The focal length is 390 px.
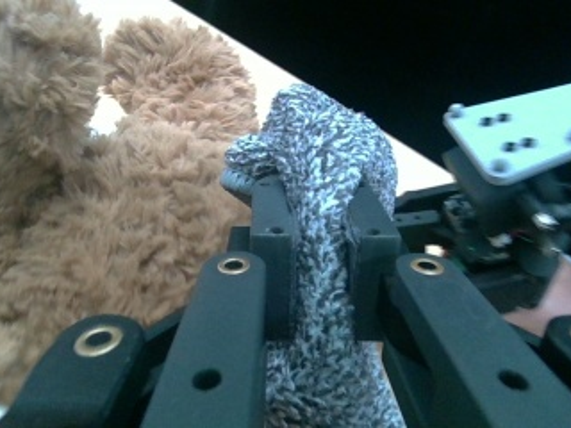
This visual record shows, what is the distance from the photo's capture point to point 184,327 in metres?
0.06

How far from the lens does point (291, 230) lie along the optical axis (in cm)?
8.5

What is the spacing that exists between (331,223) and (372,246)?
1.2 cm

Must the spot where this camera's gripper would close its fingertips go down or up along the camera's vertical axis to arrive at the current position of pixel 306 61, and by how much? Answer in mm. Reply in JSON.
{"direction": "up", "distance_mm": 220}

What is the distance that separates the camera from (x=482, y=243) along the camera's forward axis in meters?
0.18

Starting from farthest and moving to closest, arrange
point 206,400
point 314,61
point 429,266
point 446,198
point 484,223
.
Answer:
1. point 314,61
2. point 446,198
3. point 484,223
4. point 429,266
5. point 206,400

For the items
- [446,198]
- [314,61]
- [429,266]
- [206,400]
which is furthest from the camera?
[314,61]

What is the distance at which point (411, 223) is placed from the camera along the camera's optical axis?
21.5 cm

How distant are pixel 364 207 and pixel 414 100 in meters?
0.52

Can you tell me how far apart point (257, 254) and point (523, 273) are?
147 millimetres

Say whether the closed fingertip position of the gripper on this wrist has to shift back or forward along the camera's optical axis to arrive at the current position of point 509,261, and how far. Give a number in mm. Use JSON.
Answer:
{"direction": "forward", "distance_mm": 71}

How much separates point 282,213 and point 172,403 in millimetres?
51

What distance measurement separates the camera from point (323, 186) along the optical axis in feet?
0.31

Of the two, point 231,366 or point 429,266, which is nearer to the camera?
point 231,366

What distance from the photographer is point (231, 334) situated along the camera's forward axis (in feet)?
0.19

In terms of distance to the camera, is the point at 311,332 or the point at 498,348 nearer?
the point at 498,348

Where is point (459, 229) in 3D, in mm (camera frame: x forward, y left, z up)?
(194, -87, -8)

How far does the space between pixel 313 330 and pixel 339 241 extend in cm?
2.1

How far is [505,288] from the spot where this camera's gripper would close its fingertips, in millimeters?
123

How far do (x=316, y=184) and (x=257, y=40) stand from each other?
0.54 metres

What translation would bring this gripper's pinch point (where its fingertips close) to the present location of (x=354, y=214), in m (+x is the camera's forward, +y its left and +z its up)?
(-0.017, -0.012, -0.005)

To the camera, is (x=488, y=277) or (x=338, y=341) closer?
(x=338, y=341)

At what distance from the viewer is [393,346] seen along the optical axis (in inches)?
3.06

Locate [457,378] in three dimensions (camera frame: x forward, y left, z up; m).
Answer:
(0.052, -0.023, -0.022)

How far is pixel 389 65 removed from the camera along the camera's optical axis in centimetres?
53.7

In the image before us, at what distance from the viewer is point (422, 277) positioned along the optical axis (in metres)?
0.07

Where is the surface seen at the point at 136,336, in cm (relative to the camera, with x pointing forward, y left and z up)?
(6.2, 2.4, -2.0)
